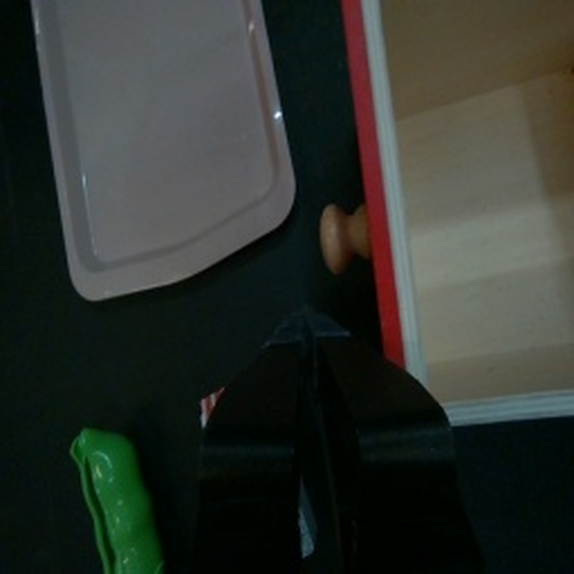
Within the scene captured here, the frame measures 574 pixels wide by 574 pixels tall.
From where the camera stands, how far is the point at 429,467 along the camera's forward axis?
7.1cm

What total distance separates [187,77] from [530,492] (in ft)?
0.874

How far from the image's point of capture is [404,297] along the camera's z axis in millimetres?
100

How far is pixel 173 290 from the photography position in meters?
0.220

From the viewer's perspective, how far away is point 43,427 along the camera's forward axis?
0.228 meters

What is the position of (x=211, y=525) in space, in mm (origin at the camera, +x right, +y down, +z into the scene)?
(-15, 35, 69)

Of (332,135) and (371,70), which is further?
(332,135)

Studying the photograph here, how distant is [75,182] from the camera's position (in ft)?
0.770

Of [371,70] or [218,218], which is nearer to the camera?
[371,70]

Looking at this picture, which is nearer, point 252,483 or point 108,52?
point 252,483

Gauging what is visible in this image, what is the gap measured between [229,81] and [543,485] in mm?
244

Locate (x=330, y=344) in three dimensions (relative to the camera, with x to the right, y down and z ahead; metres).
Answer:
(0.013, 0.014, 0.109)

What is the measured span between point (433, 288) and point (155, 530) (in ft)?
0.599

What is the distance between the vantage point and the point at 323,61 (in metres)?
0.217

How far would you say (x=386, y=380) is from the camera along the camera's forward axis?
8.8cm

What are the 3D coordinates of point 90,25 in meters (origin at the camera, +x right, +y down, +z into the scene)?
(-0.140, -0.137, 0.246)

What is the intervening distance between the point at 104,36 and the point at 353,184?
19.0 centimetres

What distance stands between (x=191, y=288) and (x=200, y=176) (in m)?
0.053

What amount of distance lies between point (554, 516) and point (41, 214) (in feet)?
1.105

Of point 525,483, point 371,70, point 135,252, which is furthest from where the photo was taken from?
point 135,252

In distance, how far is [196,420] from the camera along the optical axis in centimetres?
21.1

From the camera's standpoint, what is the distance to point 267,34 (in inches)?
8.65

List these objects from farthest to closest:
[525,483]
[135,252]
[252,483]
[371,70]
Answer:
[135,252]
[525,483]
[371,70]
[252,483]
